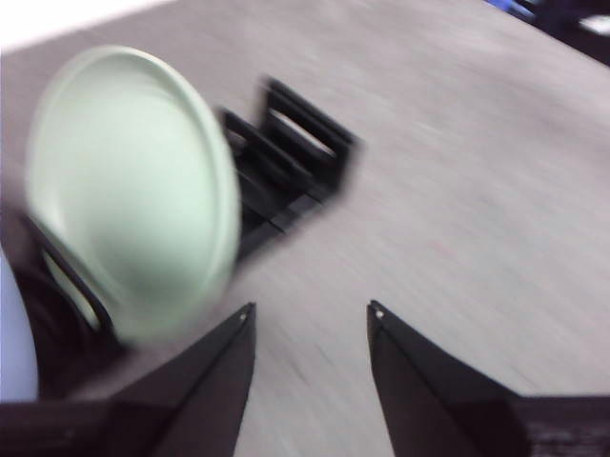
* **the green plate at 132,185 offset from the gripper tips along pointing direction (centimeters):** 17
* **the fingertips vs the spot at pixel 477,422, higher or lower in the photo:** higher
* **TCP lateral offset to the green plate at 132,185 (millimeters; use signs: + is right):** -123
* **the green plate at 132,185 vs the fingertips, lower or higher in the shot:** higher
